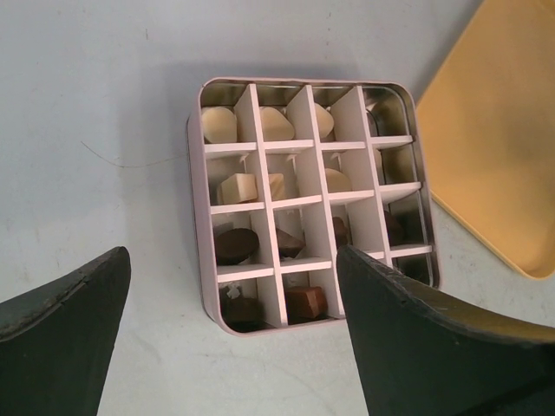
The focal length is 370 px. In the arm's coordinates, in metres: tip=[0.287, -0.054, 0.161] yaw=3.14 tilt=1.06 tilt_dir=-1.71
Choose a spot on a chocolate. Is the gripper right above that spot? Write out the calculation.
Chocolate: pixel (237, 243)
Going straight down, the gripper lands at: (188, 261)
Error right in the picture: about 0.033 m
Error up in the picture: about 0.013 m
Picture right, in the arm's axes = (cos(yaw), sin(yaw)) = (cos(3.14), sin(3.14)) = (-1.000, 0.002)
Picture up, in the arm's axes = (-sin(yaw), cos(yaw)) = (-0.002, -1.000)
Move = error right * picture right + error up * picture up = 0.033 * (-1.000, 0.002) + 0.013 * (-0.002, -1.000) = (-0.033, -0.013) m
Target = tip + move = (0.287, -0.054) + (-0.033, -0.013) = (0.254, -0.067) m
Length of the move = sqrt((-0.033)^2 + (-0.013)^2) = 0.035 m
Lined up (within 0.02 m)? 0.035 >= 0.02, so no
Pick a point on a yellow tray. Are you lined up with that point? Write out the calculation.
Yellow tray: pixel (510, 108)
Going straight down, the gripper lands at: (188, 261)
Error right in the picture: about 0.351 m
Error up in the picture: about 0.166 m
Picture right, in the arm's axes = (cos(yaw), sin(yaw)) = (cos(3.14), sin(3.14)) = (-1.000, 0.002)
Picture up, in the arm's axes = (-sin(yaw), cos(yaw)) = (-0.002, -1.000)
Move = error right * picture right + error up * picture up = 0.351 * (-1.000, 0.002) + 0.166 * (-0.002, -1.000) = (-0.351, -0.165) m
Target = tip + move = (0.287, -0.054) + (-0.351, -0.165) = (-0.064, -0.219) m
Length of the move = sqrt((-0.351)^2 + (-0.165)^2) = 0.388 m
Lined up (within 0.02 m)? 0.388 >= 0.02, so no
